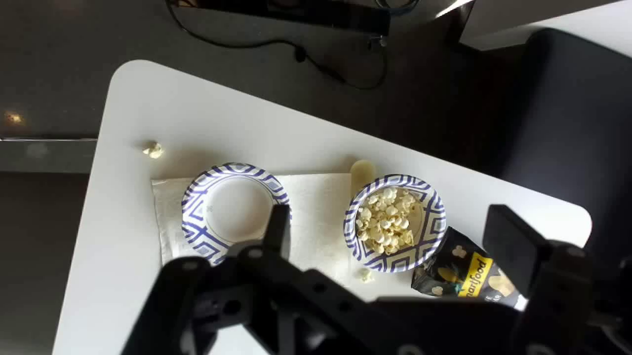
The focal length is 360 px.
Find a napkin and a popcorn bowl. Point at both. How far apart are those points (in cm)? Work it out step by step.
Napkin: at (319, 193), depth: about 52.9 cm
Popcorn bowl: at (428, 226), depth: about 53.8 cm
Offset in the image plane: about 17.0 cm
Depth offset = 53.8 - 52.9 = 0.9 cm
Total distance = sqrt(offset in the image plane^2 + depth offset^2) = sqrt(17.0^2 + 0.9^2) = 17.0 cm
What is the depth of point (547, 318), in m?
0.08
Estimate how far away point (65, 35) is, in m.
1.15
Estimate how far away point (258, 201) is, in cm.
52.5
